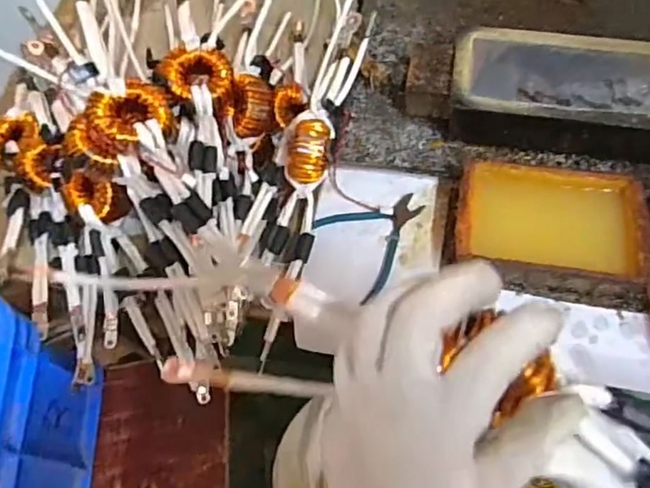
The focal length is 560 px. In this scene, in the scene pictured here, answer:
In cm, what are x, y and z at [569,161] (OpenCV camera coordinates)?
(32.0, -10.8, 68.1)

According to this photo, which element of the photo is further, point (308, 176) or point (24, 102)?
point (24, 102)

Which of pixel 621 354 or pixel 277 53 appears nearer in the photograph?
pixel 621 354

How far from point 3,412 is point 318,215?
1.178 ft

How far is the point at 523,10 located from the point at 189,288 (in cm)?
63.2

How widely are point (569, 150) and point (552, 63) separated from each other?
0.11m

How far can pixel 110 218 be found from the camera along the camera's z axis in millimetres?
682

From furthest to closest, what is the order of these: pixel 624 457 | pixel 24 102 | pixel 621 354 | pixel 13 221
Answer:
pixel 24 102, pixel 13 221, pixel 621 354, pixel 624 457

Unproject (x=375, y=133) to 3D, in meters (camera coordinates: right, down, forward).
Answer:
(0.071, -0.151, 0.737)

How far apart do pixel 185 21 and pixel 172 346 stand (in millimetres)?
386

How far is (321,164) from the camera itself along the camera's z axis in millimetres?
667

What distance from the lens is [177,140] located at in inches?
26.63

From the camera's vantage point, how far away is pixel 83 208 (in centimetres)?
67.7

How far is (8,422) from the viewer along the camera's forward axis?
1.935ft

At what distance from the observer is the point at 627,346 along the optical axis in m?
0.56

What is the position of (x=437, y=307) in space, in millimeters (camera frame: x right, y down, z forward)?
(50, 27, 243)

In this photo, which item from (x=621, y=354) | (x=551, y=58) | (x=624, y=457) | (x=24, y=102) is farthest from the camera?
(x=24, y=102)

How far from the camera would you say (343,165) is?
706 mm

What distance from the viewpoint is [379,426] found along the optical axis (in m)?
0.24

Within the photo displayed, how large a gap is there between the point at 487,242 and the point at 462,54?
0.797 feet

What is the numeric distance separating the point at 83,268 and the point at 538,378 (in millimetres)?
585

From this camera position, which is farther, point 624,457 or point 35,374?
point 35,374

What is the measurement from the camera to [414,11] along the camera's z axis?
0.83 meters
